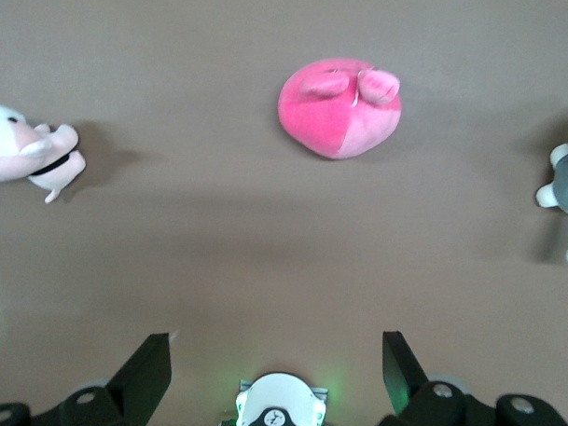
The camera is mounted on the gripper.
Prompt: What left/right and up/down correction puts the toy at (339, 104) dead ahead of the jaws?
Response: right by 0.066 m and up by 0.159 m

Prompt: Where along the depth axis is the toy at (339, 104), counting from the camera?
Response: 0.491 m

